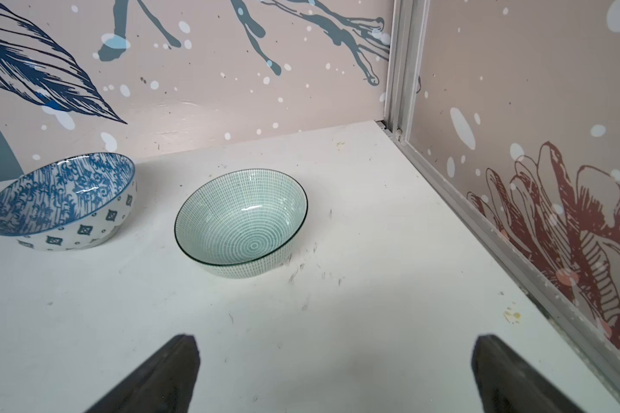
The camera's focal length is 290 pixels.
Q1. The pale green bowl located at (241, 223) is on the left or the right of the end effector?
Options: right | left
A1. left

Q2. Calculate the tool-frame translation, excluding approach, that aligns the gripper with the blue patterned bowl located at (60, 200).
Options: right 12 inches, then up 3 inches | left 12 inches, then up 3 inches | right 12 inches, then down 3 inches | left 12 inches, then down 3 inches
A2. left 12 inches, then down 3 inches

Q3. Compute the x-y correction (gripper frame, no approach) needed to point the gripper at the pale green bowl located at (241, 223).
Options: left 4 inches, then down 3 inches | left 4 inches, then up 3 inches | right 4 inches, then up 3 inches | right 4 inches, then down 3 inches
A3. left 4 inches, then down 3 inches

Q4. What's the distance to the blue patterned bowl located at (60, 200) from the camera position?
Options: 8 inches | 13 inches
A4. 13 inches

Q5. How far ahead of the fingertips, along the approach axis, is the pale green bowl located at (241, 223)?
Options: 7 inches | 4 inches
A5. 7 inches

